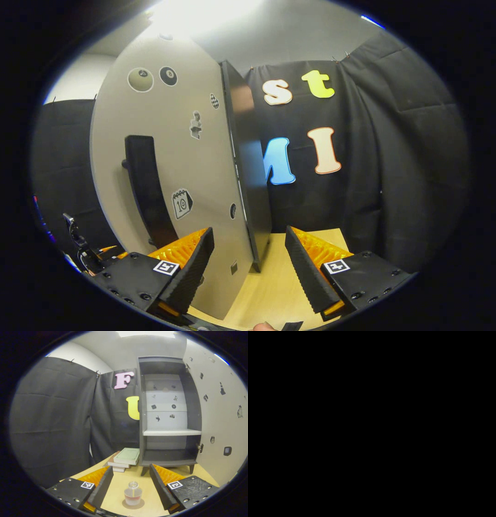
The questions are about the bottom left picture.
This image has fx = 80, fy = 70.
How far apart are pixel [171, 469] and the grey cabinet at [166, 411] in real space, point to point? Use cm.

57.1 cm

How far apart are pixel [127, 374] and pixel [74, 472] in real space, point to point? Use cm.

174.8 cm

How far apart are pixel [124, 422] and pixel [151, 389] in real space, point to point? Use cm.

53.6 cm

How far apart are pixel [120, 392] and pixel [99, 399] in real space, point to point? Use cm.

34.6 cm

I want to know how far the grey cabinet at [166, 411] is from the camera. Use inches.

26.0 in

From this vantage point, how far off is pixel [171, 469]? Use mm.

475 mm

